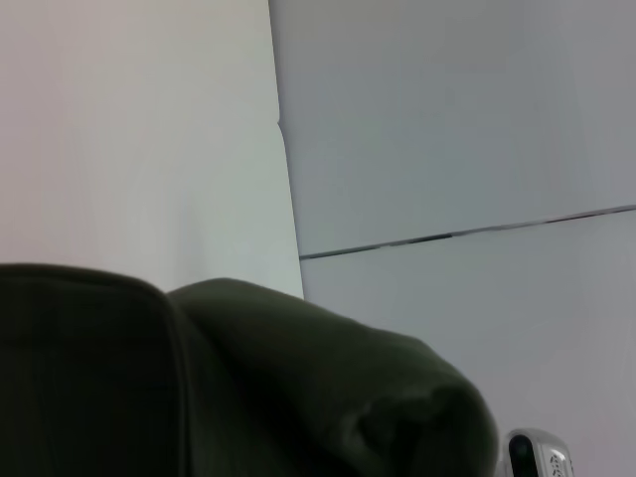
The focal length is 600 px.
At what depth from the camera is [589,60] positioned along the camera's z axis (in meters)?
0.71

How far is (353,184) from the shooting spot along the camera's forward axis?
0.78 metres

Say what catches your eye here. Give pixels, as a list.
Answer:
- shirt (299, 377)

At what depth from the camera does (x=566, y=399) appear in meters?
0.69

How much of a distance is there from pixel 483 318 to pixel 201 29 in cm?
45.0

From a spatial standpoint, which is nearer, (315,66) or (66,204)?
(66,204)

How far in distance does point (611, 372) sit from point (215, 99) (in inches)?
20.51

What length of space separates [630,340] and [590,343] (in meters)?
0.04

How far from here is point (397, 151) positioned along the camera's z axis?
2.519 feet

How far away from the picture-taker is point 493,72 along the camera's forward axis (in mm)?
740

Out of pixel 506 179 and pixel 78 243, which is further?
pixel 506 179

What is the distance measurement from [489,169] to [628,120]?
0.517 feet

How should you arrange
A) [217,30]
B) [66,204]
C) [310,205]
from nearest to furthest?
[66,204]
[217,30]
[310,205]

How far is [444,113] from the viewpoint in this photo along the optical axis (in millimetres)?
754

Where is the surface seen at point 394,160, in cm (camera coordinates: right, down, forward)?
(10.5, -10.5, 76.8)

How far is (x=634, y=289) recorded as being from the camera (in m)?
0.68

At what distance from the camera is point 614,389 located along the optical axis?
2.231 ft

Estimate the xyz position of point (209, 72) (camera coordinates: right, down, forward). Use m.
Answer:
(-0.097, -0.163, 0.581)
